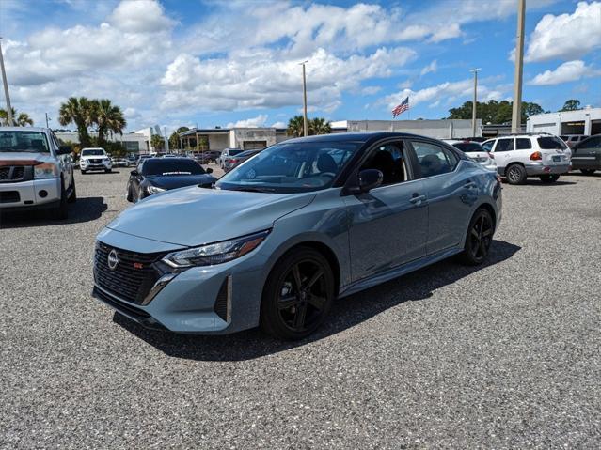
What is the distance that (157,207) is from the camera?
3781 millimetres

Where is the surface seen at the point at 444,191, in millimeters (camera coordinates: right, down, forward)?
(1476, -347, 4719)

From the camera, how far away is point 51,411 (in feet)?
8.64

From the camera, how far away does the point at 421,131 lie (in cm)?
5441

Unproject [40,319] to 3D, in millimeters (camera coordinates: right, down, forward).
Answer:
(-2264, 829, 4012)

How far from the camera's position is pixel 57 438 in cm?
240

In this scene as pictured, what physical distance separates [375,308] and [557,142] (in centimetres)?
1396

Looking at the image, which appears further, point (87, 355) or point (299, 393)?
point (87, 355)

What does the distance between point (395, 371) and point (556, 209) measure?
328 inches

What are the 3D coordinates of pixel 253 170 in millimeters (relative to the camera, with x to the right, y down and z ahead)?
(-466, -541, 4562)

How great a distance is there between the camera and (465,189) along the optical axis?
501 centimetres

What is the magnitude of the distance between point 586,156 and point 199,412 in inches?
747

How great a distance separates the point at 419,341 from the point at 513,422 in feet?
3.41

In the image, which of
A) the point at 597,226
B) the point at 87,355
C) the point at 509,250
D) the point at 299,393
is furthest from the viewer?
the point at 597,226

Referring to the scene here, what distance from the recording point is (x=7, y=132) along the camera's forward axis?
370 inches

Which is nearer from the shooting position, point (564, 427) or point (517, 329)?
point (564, 427)

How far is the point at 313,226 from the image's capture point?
339 cm

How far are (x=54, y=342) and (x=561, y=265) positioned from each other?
5336 millimetres

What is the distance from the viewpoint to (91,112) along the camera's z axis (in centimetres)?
4834

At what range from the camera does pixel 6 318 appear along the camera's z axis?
13.4 ft

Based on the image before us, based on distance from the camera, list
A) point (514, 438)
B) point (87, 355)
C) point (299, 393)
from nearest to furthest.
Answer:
point (514, 438), point (299, 393), point (87, 355)

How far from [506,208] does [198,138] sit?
69.7 meters

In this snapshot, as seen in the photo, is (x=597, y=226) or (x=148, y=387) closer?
(x=148, y=387)
